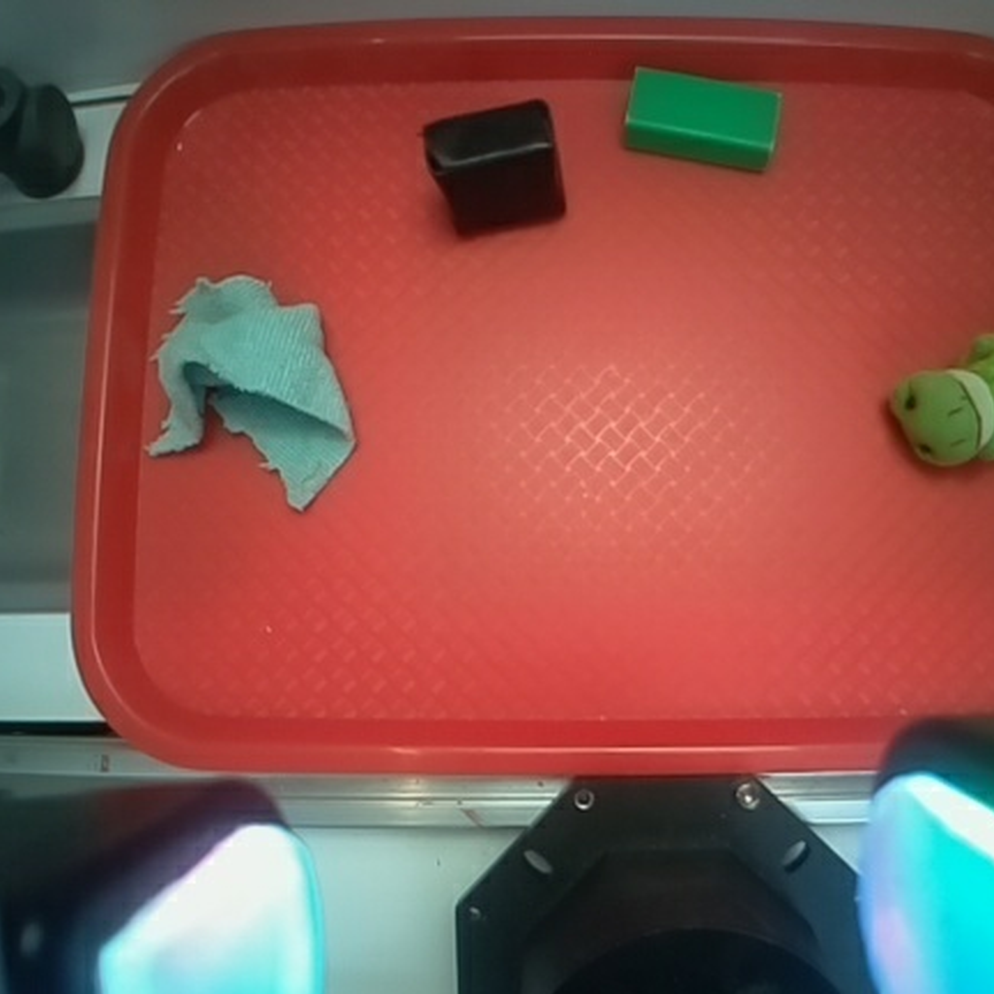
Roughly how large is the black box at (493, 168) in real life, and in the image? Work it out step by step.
Actual size ≈ 4.4 cm
Opposite edges: (435, 181), (557, 156)
Size in the image = √((557 - 435)² + (181 - 156)²) = 125 px
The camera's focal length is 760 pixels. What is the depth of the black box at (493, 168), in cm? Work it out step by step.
Distance from the camera = focal length × actual size / size in the image = 760 × 4.4 / 125 = 26.8 cm
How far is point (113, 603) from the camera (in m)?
0.28
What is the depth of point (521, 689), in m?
0.29
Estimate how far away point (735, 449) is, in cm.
29.7
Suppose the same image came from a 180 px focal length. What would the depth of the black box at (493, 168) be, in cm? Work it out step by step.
Distance from the camera = focal length × actual size / size in the image = 180 × 4.4 / 125 = 6.3 cm
